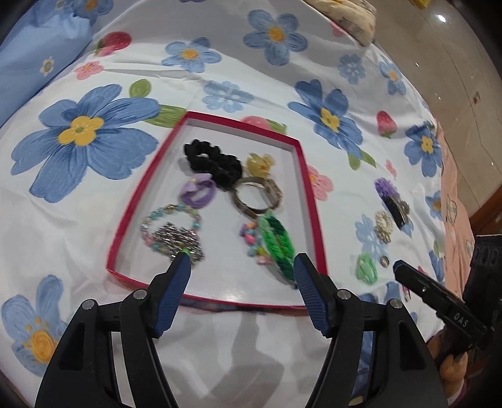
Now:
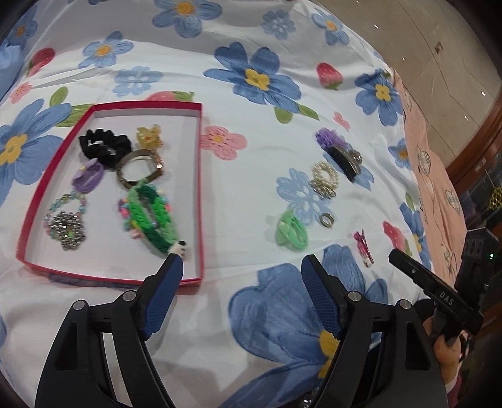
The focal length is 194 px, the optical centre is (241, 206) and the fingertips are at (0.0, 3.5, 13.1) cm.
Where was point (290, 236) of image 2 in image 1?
[368, 272]
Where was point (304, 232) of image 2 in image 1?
[375, 270]
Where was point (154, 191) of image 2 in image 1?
[279, 223]
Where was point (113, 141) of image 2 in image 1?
[223, 159]
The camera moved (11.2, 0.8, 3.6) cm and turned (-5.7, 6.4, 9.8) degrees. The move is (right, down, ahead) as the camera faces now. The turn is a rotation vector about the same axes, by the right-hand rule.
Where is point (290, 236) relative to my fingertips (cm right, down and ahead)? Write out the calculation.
In image 1: (368, 272)
Lens distortion: too large to triangulate
Estimated depth ≈ 21.7 cm
Right of the camera = (x − centre x) × depth ÷ focal length = (290 − 241) × 21.7 ÷ 194 = 5.5 cm
Down from the camera = (y − centre y) × depth ÷ focal length = (236 − 206) × 21.7 ÷ 194 = 3.4 cm
From the fingertips = (right, down, depth) − fingertips = (5.5, 3.4, 21.7) − (0.0, 3.5, 13.1) = (5.5, -0.1, 8.6) cm
Between the fingers? no
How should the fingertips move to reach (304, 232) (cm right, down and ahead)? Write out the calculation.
In image 1: (375, 270)
Lens distortion: too large to triangulate
Estimated depth ≈ 22.6 cm
Right of the camera ≈ 7.6 cm
Down from the camera ≈ 3.2 cm
From the fingertips = (right, down, depth) − fingertips = (7.6, 3.2, 22.6) − (0.0, 3.5, 13.1) = (7.6, -0.3, 9.5) cm
Between the fingers? no
